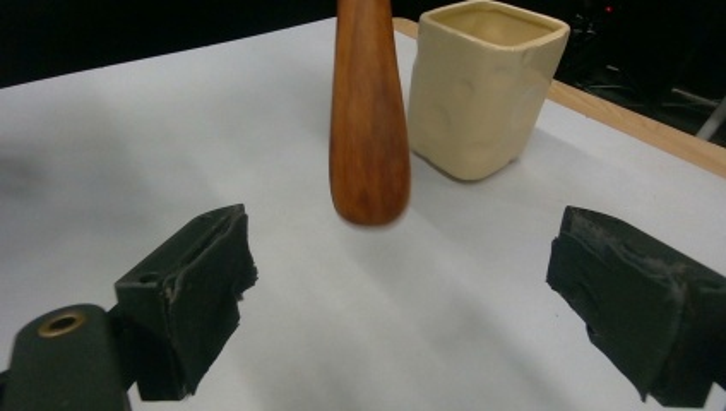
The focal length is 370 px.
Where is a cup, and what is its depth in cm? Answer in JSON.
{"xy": [463, 35], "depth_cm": 23.2}
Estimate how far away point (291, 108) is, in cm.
37.9
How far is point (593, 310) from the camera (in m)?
0.079
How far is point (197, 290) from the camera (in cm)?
6.9
